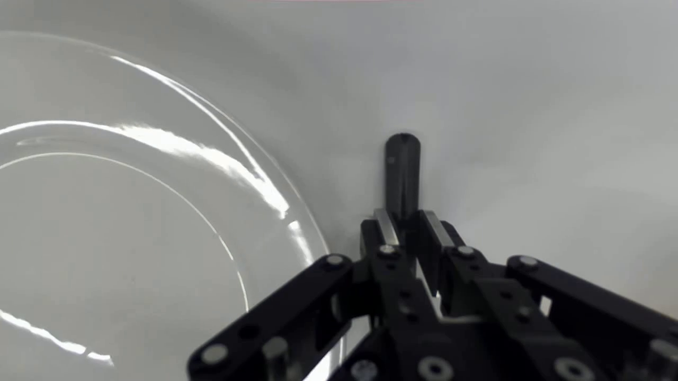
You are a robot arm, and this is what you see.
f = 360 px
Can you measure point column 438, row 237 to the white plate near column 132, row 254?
147 mm
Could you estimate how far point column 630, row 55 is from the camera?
151 mm
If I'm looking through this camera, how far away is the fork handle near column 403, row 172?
161 mm
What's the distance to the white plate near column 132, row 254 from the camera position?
181 mm
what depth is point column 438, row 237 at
139 mm
